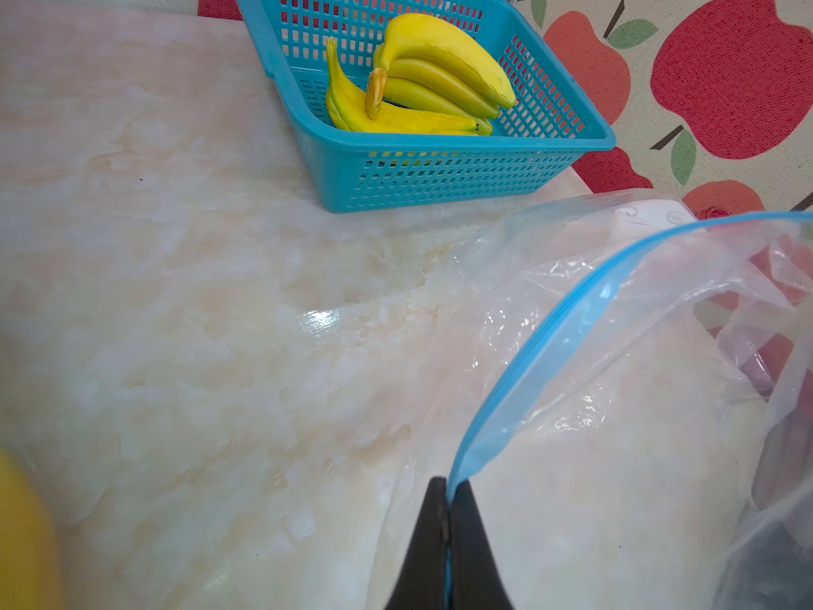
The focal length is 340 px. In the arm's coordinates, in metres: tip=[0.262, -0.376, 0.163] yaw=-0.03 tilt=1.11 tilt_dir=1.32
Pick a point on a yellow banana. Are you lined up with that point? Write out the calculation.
Yellow banana: pixel (409, 94)
Going straight down, the gripper lands at: (354, 521)
Gap right in the image: about -0.004 m
Gap up in the image: about 0.382 m
Image right, in the arm's axes = (cos(yaw), sin(yaw)) = (cos(-0.03), sin(-0.03)) = (1.000, -0.030)
Image up, in the arm's axes = (-sin(yaw), cos(yaw)) = (0.030, 1.000)
Move = gap right * image right + gap up * image up = -0.004 * (1.000, -0.030) + 0.382 * (0.030, 1.000) = (0.007, 0.382) m
Target = tip + move = (0.262, -0.376) + (0.007, 0.382) = (0.269, 0.006) m
Distance to move = sqrt(0.007^2 + 0.382^2) = 0.382 m
Lined up (within 0.02 m)? 0.382 >= 0.02, so no
